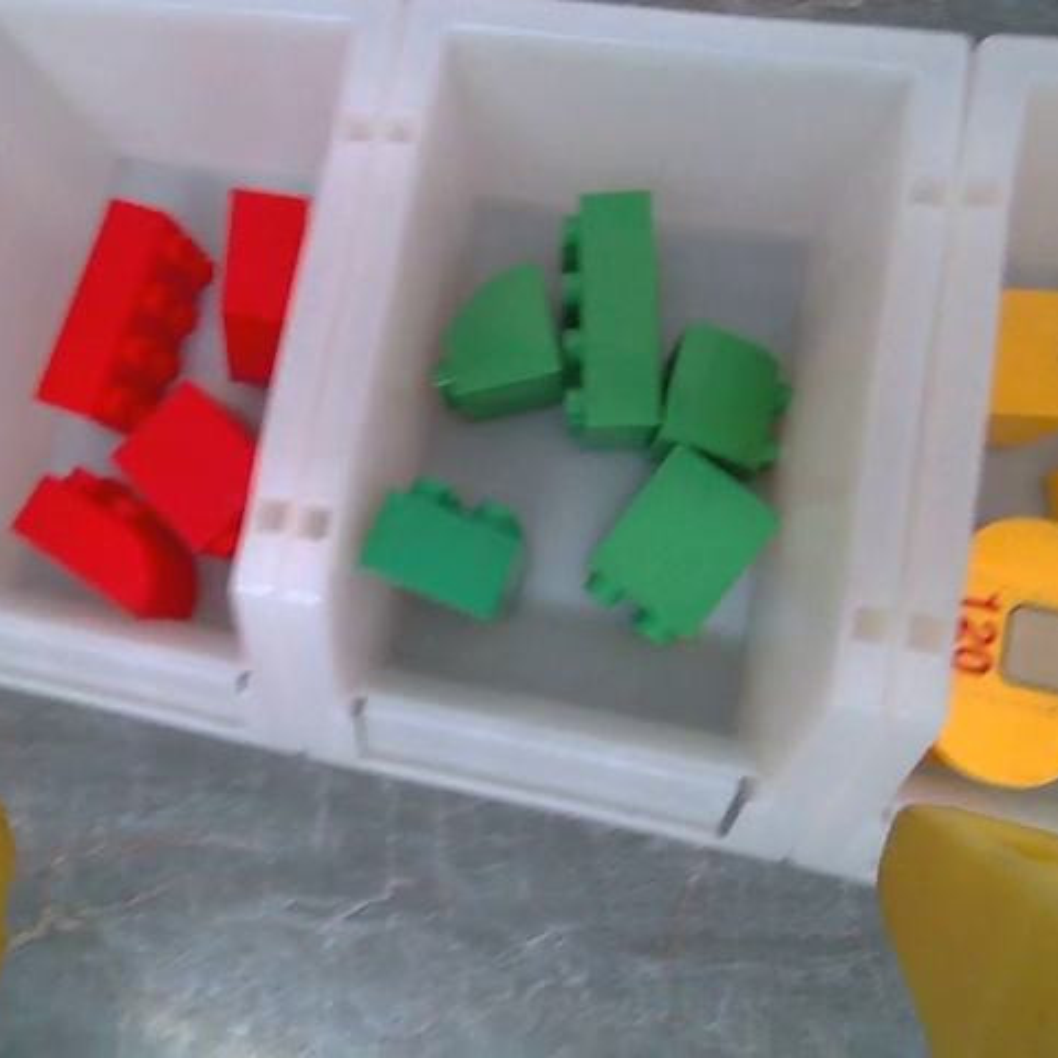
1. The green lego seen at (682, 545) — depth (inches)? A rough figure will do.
About 8 inches.
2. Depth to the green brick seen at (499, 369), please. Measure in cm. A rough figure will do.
Roughly 23 centimeters.
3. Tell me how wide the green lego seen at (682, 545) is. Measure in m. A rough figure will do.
It measures about 0.03 meters.
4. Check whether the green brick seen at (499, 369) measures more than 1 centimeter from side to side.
yes
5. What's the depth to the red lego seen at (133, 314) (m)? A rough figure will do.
The depth is 0.24 meters.
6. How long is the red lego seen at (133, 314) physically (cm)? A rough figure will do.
Roughly 6 centimeters at its longest.
